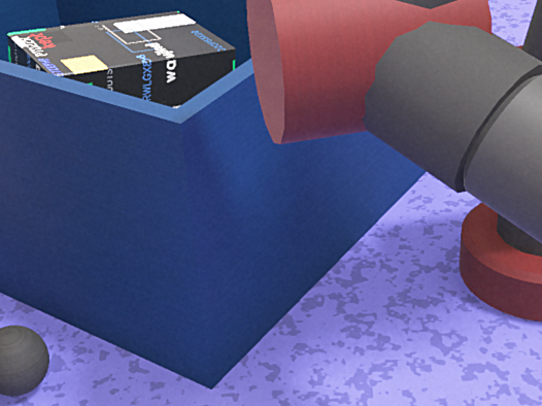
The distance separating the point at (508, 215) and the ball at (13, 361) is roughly 29.4 centimetres.
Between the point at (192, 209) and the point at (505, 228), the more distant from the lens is the point at (505, 228).
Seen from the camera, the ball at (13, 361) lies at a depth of 53.5 centimetres.
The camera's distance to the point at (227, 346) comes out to 55.8 centimetres.
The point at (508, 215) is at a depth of 36.9 centimetres.
